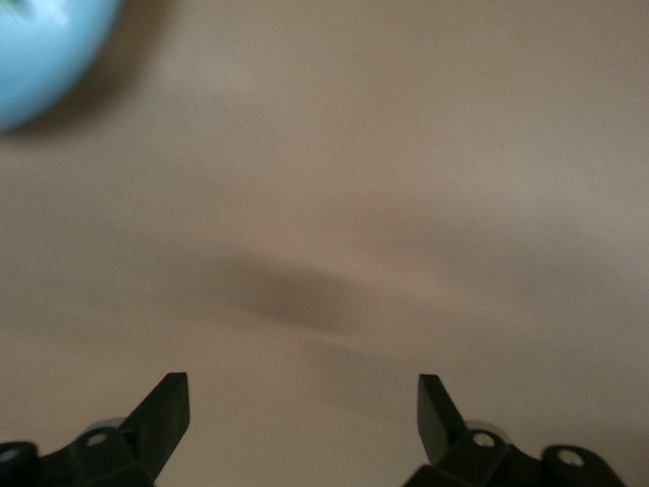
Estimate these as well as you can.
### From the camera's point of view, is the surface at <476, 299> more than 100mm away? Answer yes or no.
Yes

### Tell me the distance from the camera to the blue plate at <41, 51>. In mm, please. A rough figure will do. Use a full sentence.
From where the picture was taken, the blue plate at <41, 51> is about 182mm away.

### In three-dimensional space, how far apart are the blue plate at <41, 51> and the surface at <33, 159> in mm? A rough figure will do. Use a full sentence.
The direct distance between the blue plate at <41, 51> and the surface at <33, 159> works out to 55mm.

